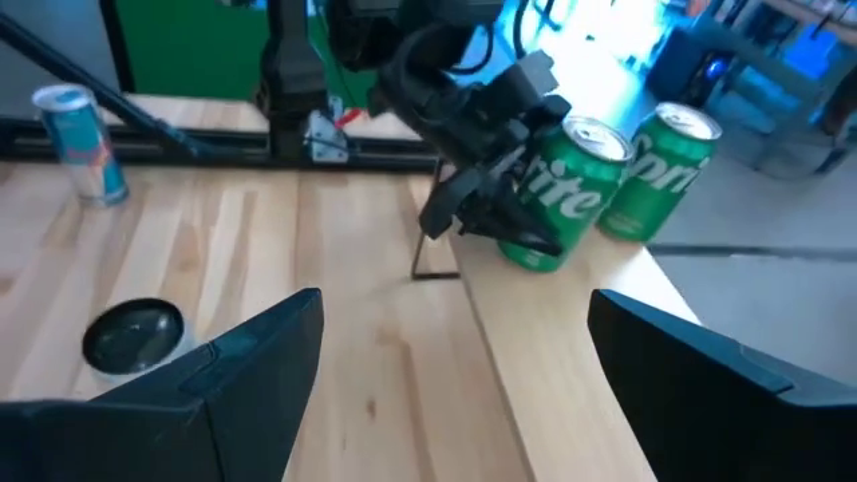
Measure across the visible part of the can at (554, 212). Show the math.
Real size ≈ 12.5 cm
Edge pixels: (526, 266), (602, 123)
Size in pixels = √((602 − 526)² + (266 − 123)²) = 162 px
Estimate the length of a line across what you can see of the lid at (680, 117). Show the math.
Real size ≈ 5.4 cm
Edge pixels: (657, 106), (718, 136)
Size in pixels = √((718 − 657)² + (136 − 106)²) = 68 px
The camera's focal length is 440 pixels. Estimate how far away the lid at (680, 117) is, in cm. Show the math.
Distance = focal length × real size / size in pixels = 440 × 5.4 / 68 = 34.9 cm
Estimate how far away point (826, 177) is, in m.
2.858
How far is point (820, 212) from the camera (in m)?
2.523
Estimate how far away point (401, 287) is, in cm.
52.8
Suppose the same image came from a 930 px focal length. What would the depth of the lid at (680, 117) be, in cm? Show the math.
Distance = focal length × real size / size in pixels = 930 × 5.4 / 68 = 73.9 cm
